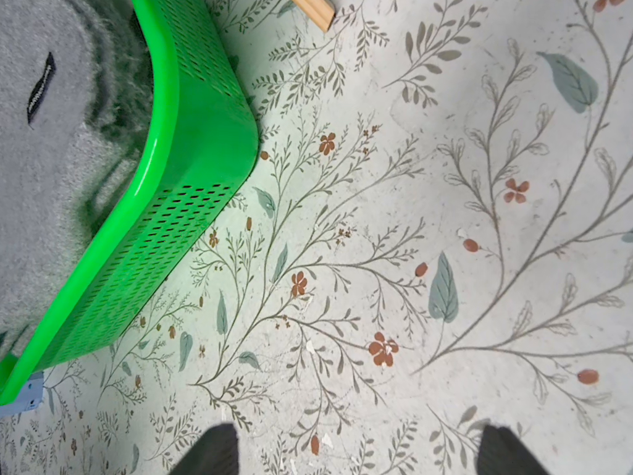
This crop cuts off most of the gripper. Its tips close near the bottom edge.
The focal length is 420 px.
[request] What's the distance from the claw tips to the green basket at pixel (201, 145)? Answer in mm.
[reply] about 220 mm
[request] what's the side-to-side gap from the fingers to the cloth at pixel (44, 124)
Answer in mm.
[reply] left by 216 mm
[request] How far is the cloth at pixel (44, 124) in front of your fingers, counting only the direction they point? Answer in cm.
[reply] about 20.8 cm
